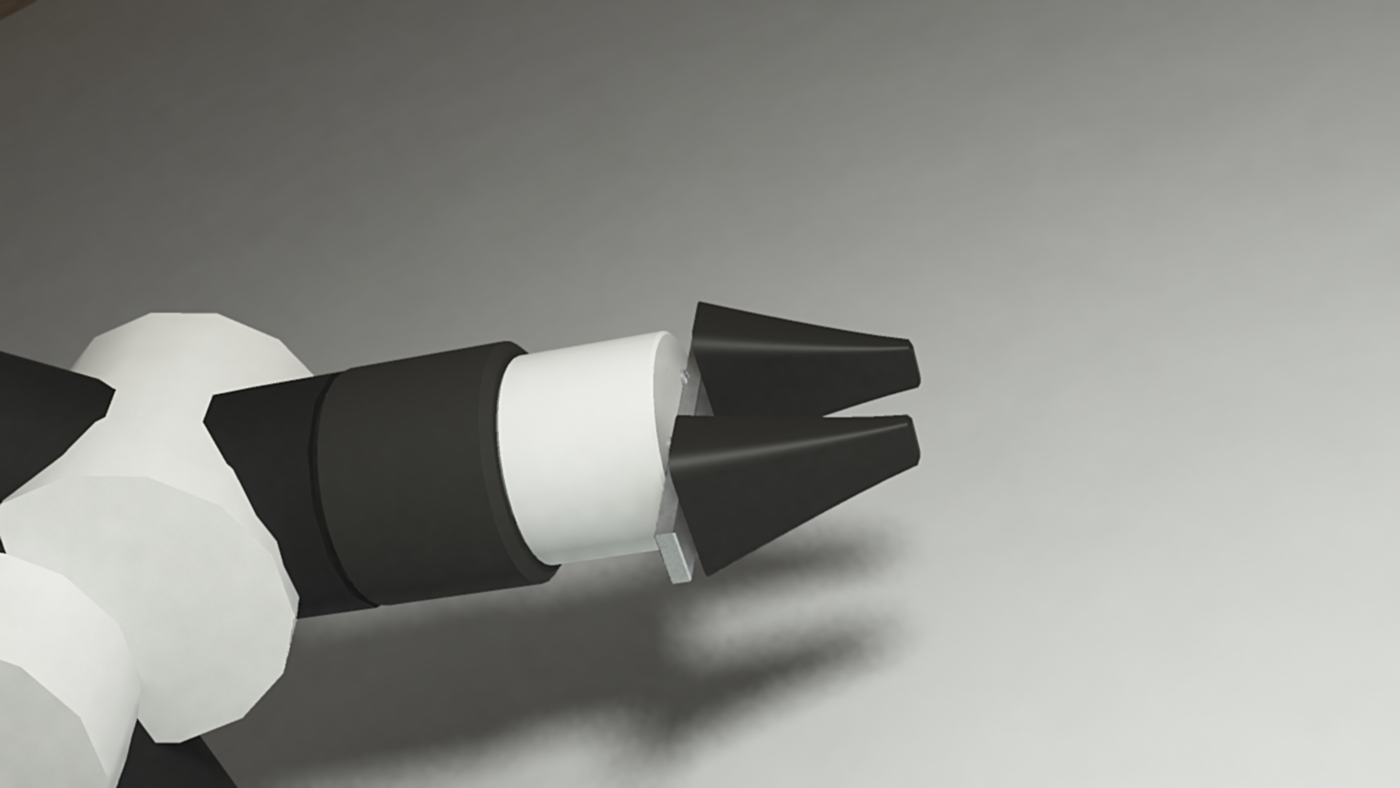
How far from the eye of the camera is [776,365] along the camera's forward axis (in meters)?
0.531

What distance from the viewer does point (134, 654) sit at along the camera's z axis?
20.92 inches

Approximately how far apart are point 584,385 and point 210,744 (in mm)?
335

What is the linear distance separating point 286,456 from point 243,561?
0.033m

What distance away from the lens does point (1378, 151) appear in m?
0.770

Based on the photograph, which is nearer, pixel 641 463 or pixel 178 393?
pixel 641 463

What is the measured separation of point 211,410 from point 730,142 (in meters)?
0.596

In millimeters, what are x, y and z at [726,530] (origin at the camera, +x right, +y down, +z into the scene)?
(7, 38, 497)

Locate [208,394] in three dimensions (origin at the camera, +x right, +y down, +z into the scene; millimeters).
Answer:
(-152, 0, 552)

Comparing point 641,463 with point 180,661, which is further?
point 180,661

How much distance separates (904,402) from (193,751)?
0.332 meters

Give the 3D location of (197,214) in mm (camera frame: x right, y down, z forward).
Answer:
(-407, -145, 1442)

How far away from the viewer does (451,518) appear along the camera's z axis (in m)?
0.510

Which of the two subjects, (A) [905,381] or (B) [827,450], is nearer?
(B) [827,450]

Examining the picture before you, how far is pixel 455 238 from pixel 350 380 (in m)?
0.624

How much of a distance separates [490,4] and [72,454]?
3.859 ft

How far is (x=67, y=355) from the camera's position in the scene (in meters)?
1.273

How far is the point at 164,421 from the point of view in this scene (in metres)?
0.530

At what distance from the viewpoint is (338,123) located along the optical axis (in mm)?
1499

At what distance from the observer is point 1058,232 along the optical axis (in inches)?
32.54

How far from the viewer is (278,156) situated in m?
1.489
